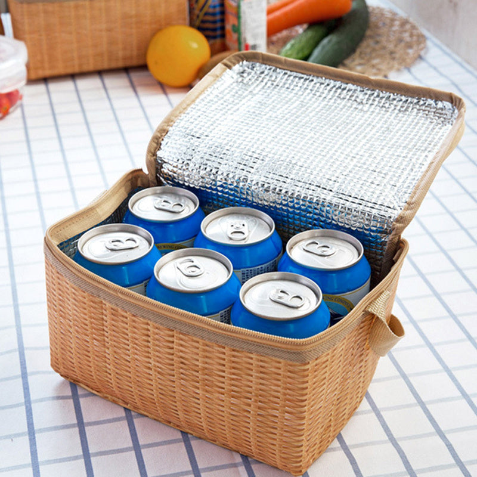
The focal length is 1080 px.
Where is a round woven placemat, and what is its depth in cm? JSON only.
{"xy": [375, 45], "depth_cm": 136.0}
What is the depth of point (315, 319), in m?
0.720
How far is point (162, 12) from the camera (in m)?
1.277
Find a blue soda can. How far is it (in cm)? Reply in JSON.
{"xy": [281, 306], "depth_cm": 72.4}
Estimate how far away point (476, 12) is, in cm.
132.4
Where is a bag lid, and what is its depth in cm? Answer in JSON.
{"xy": [309, 147], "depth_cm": 83.3}
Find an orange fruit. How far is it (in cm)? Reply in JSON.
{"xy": [177, 55], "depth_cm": 123.4}
